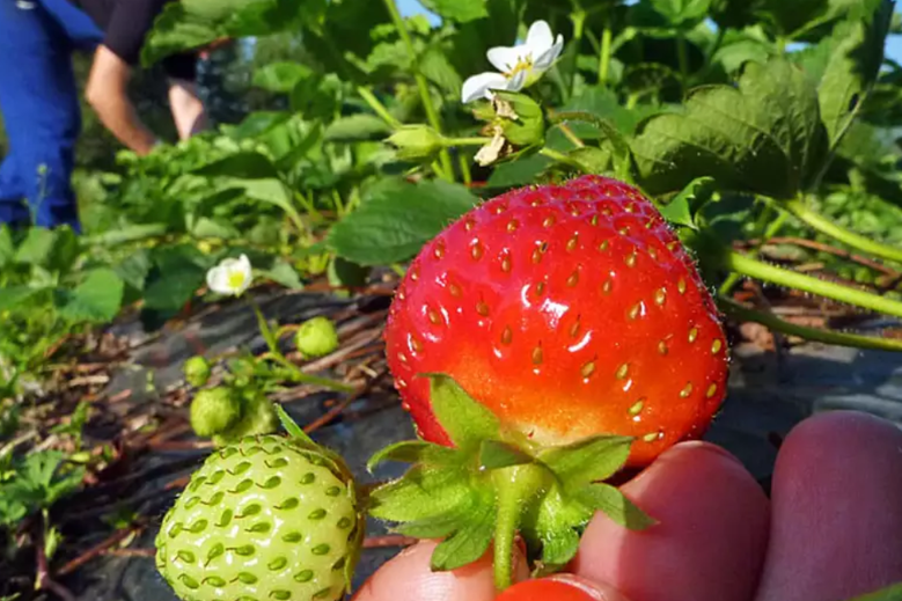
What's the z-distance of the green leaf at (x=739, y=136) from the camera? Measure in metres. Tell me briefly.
Maybe 0.295 meters.
